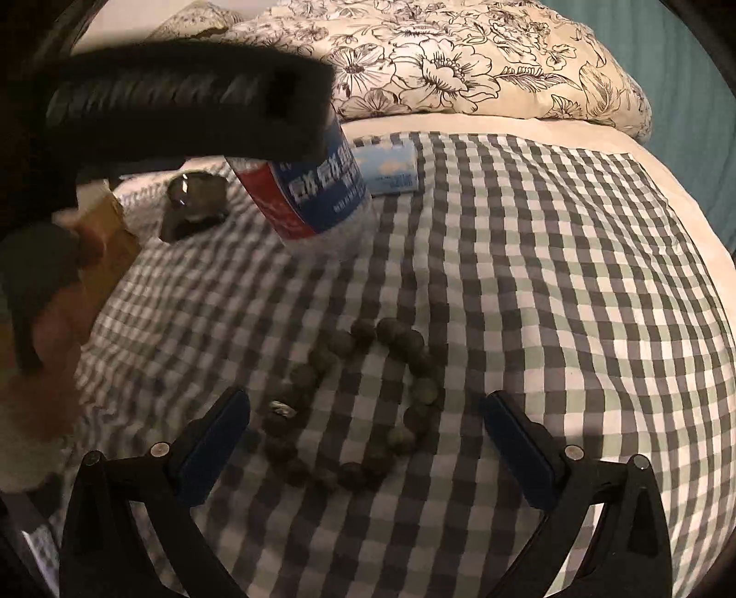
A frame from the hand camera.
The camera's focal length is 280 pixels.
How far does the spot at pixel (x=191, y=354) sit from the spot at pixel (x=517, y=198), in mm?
231 mm
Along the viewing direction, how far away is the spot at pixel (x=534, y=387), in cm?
10.1 cm
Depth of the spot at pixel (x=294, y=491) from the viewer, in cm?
9.4 cm
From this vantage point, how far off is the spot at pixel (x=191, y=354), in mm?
143 mm
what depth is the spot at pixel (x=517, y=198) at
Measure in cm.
16.3 cm
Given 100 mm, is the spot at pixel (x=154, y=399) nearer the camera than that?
No
